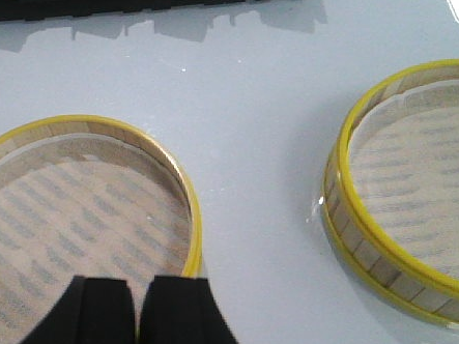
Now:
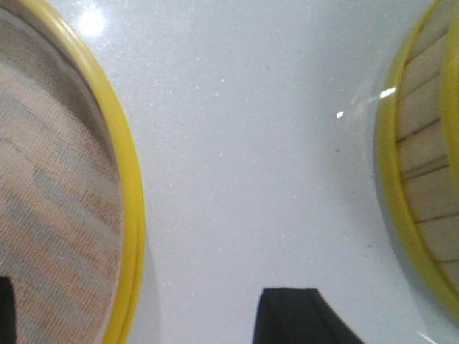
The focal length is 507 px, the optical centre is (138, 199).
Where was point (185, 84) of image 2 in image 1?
[218, 180]
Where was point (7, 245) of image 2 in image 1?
[134, 247]
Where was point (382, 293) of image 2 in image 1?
[330, 277]
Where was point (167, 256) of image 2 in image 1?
[213, 261]
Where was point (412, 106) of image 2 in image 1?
[329, 180]
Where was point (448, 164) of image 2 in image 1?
[340, 199]
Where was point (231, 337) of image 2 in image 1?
[249, 300]
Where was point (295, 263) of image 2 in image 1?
[281, 263]
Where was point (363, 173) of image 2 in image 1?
[314, 219]
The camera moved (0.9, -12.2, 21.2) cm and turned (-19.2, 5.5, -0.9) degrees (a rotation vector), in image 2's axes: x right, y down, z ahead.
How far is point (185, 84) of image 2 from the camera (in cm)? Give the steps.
In image 1: (218, 180)
Lens distortion: small
Corrected for the turn = (218, 180) rotated by (19.2, -5.5, 0.9) degrees = (174, 3)
Disparity in y = 3 − 84 = -81 px
Pixels from centre = 3 − 199 = -196 px
Depth = (focal length × move down − pixels from centre × move ahead) / disparity = (507 × (-12.2) − (-196) × 21.2) / (-81) = (-6185.4 − (-4155.2)) / (-81) = -2030.2 / (-81) = 25.1 cm
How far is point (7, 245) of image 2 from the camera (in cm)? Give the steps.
In image 1: (134, 247)
Lens distortion: small
Corrected for the turn = (134, 247) rotated by (19.2, -5.5, 0.9) degrees = (85, 74)
Disparity in y = 74 − 245 = -171 px
Pixels from centre = 74 − 199 = -125 px
Depth = (focal length × move down − pixels from centre × move ahead) / disparity = (507 × (-12.2) − (-125) × 21.2) / (-171) = (-6185.4 − (-2650)) / (-171) = -3535.4 / (-171) = 20.7 cm
